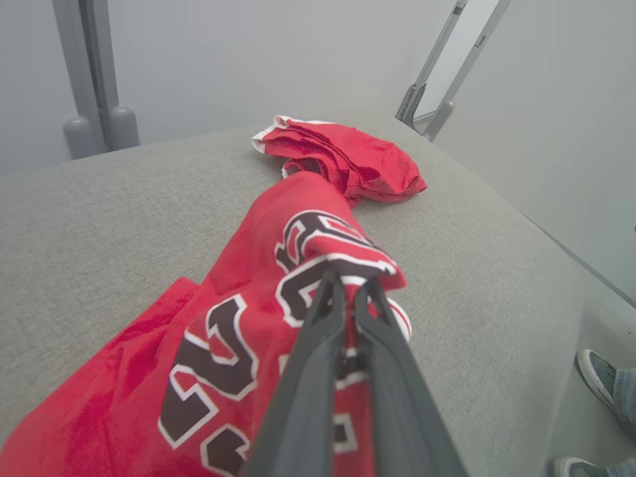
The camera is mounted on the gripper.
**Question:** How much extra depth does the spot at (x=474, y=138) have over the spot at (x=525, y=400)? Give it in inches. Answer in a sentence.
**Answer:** From the camera, the spot at (x=474, y=138) is more distant than the spot at (x=525, y=400) by 30.3 inches.

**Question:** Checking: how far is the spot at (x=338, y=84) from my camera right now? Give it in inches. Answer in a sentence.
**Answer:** Looking through the camera, the spot at (x=338, y=84) is about 35.3 inches away.

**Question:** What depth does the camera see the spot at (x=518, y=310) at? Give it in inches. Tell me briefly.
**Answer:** The spot at (x=518, y=310) is at a depth of 13.8 inches.

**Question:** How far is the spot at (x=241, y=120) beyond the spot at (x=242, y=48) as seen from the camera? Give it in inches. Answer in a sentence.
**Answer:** The depth of the spot at (x=241, y=120) exceeds that of the spot at (x=242, y=48) by 5.4 inches.

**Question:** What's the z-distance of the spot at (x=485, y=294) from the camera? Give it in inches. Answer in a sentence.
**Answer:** The estimated depth of the spot at (x=485, y=294) from the camera is 13.5 inches.

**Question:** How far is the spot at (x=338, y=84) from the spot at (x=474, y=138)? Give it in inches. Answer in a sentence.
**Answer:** Measured point to point, the spot at (x=338, y=84) and the spot at (x=474, y=138) are 19.9 inches apart.

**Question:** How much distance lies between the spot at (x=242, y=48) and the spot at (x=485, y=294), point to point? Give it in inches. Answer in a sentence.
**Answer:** The distance of the spot at (x=242, y=48) from the spot at (x=485, y=294) is about 24.4 inches.

